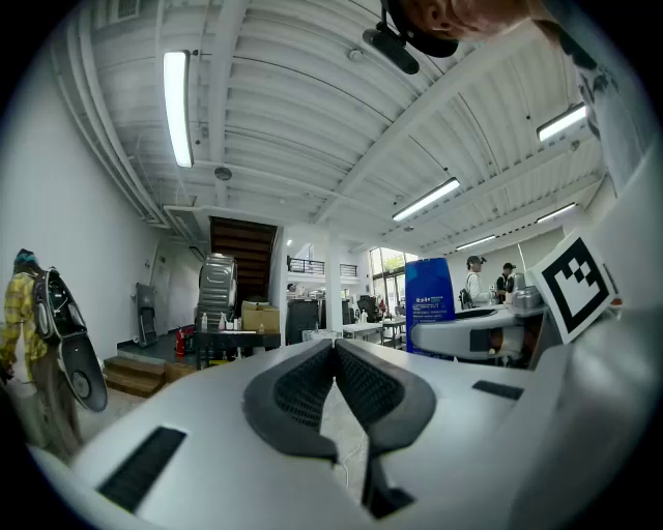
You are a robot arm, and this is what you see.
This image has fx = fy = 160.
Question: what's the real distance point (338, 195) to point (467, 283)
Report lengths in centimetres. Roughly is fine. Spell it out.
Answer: two hundred twenty centimetres

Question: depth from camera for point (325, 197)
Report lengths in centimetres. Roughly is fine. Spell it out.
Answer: two hundred forty-eight centimetres

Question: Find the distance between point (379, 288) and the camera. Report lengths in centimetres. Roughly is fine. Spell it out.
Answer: five hundred sixteen centimetres

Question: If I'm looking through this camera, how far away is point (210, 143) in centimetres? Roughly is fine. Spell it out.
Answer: one hundred twelve centimetres

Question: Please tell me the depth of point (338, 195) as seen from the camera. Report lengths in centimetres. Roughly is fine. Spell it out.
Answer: two hundred eight centimetres

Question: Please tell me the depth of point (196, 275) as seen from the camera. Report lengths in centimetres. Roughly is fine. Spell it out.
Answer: three hundred seventy-four centimetres

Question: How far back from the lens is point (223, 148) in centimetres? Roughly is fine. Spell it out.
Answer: one hundred thirty-four centimetres

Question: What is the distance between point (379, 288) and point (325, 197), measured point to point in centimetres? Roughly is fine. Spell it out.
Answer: three hundred seventy-four centimetres

